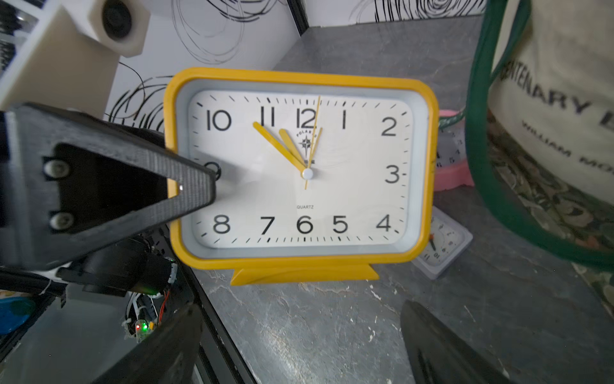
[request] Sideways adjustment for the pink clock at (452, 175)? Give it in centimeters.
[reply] 18.9 cm right.
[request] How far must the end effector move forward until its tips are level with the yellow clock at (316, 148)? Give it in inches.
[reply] Roughly 2.6 in.
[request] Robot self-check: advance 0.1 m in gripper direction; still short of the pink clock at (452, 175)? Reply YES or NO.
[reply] YES.
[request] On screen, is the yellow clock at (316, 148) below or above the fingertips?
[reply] Above.
